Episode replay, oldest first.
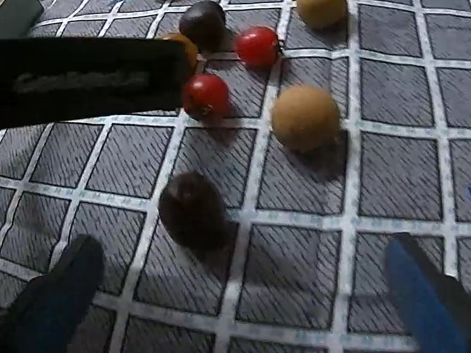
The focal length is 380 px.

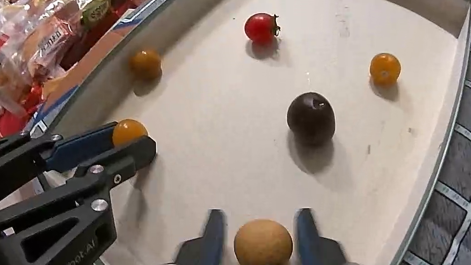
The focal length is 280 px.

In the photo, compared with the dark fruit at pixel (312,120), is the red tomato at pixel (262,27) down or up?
Up
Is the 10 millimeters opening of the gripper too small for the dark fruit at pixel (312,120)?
Yes
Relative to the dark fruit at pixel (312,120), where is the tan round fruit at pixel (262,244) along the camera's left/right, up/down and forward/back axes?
25 millimeters to the left, then 51 millimeters down, then 32 millimeters back
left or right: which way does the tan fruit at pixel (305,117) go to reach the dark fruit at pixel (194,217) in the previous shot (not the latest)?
Left
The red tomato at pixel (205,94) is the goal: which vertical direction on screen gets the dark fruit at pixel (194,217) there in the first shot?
Up
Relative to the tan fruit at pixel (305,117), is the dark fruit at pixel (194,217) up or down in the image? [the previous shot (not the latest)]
Down
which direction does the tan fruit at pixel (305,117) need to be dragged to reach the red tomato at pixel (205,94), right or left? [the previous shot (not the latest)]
Left
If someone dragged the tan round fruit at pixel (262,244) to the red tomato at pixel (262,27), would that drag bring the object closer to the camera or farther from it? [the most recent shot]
Farther
